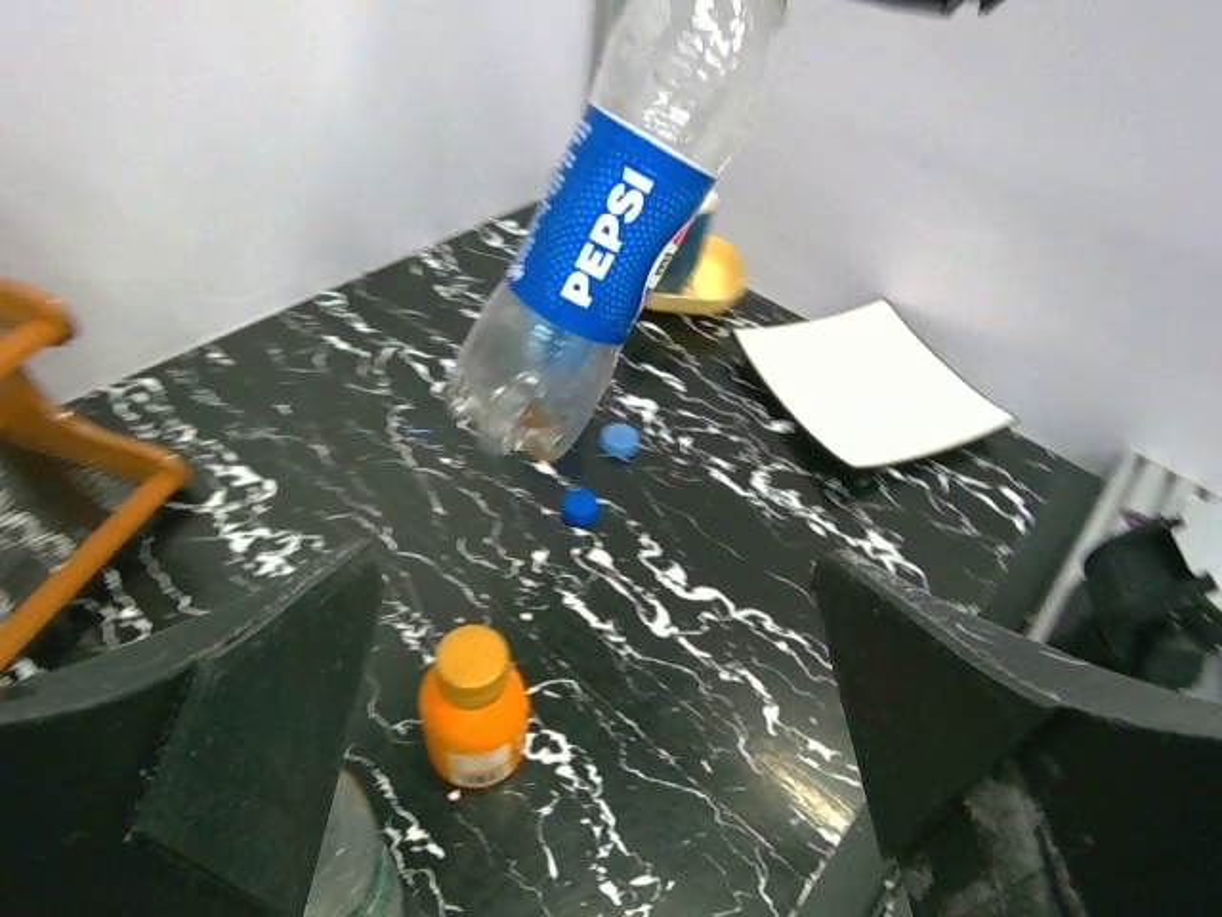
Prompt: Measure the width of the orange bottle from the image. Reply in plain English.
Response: The orange bottle measures 59 millimeters across.

